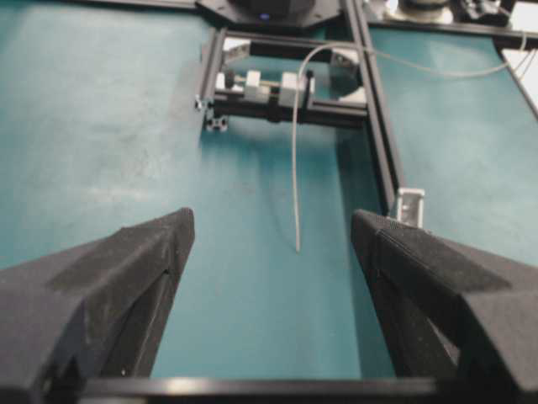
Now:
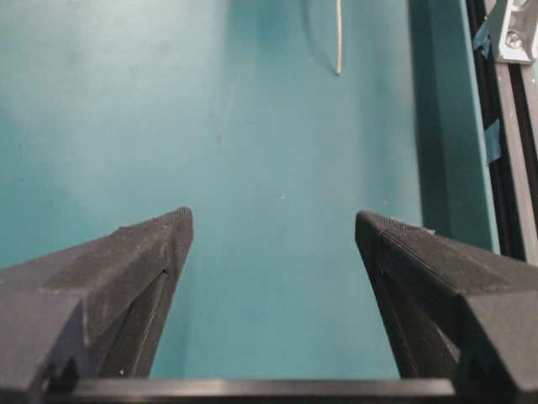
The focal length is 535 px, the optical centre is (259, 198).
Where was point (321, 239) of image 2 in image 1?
[288, 359]
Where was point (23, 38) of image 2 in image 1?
[84, 229]
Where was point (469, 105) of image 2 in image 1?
hidden
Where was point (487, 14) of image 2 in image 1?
[389, 212]
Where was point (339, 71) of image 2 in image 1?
[298, 250]
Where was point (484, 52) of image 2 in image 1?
hidden
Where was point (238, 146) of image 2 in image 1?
[230, 298]
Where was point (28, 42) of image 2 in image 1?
[87, 232]
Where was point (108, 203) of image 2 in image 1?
hidden
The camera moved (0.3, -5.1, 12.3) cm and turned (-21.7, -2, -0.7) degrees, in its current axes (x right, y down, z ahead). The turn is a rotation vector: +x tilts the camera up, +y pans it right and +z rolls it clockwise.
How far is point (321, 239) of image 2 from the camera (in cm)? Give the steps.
In image 1: (288, 359)
Lens distortion: small
Corrected for the turn = (288, 359) rotated by (21.7, 2, 0.7) degrees = (305, 152)
Parallax in y = 152 - 239 = -87 px
Pixels from centre = 152 - 198 = -46 px
Depth = (focal length * move down - pixels from centre * move ahead) / parallax = (535 * (-5.1) - (-46) * 12.3) / (-87) = (-2728.5 - (-565.8)) / (-87) = -2162.7 / (-87) = 24.9 cm
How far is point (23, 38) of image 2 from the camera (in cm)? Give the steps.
In image 1: (84, 229)
Lens distortion: small
Corrected for the turn = (84, 229) rotated by (21.7, 2, 0.7) degrees = (97, 19)
Parallax in x = 97 - 23 = 74 px
Pixels from centre = 97 - 259 = -162 px
Depth = (focal length * move right - pixels from centre * move ahead) / parallax = (535 * 0.3 - (-162) * 12.3) / 74 = (160.5 - (-1992.6)) / 74 = 2153.1 / 74 = 29.1 cm
